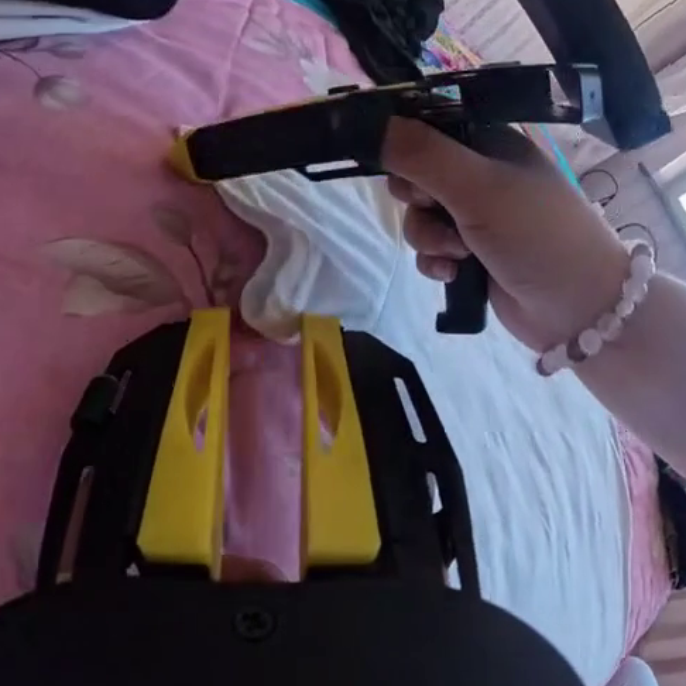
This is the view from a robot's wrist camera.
The camera sees the spot at (109, 67) at a depth of 16 cm.
From where the picture was taken, the spot at (510, 6) is about 126 cm away.
Of the spot at (67, 194) and the spot at (556, 137), the lower depth value goes to the spot at (67, 194).
The depth at the spot at (374, 500) is 7 cm.
Between the spot at (109, 67) and the spot at (510, 6), the distance is 190 cm.
